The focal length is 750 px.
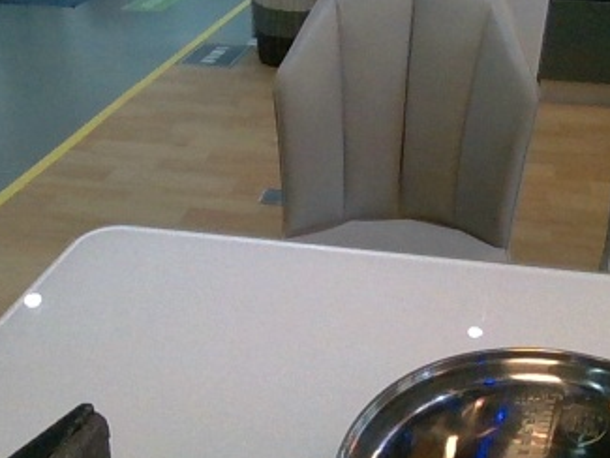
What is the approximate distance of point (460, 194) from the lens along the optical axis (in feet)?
4.796

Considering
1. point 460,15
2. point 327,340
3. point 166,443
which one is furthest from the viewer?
point 460,15

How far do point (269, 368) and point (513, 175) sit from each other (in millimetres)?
834

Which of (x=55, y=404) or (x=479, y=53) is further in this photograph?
(x=479, y=53)

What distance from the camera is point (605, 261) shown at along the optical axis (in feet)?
4.595

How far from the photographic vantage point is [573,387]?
0.424 m

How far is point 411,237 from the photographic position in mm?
1465

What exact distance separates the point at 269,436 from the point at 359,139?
0.946 metres

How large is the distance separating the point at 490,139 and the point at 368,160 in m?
0.245

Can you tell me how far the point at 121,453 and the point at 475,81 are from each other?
995mm

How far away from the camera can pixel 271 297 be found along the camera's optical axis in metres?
0.770

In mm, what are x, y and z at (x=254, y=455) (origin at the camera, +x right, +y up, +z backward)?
(-39, -175, -570)

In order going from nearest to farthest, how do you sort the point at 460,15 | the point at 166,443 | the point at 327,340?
1. the point at 166,443
2. the point at 327,340
3. the point at 460,15

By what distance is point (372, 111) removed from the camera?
4.704ft

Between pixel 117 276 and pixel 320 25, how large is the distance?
2.354ft

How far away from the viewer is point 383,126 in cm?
145.1

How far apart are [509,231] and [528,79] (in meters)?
0.293

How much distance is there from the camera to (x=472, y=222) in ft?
4.786

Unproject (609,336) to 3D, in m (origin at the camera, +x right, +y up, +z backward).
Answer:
(0.290, -0.103, -0.693)

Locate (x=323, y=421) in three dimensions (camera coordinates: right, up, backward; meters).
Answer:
(0.016, -0.157, -0.603)

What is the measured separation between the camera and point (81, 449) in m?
0.090

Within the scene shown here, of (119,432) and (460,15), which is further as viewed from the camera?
(460,15)
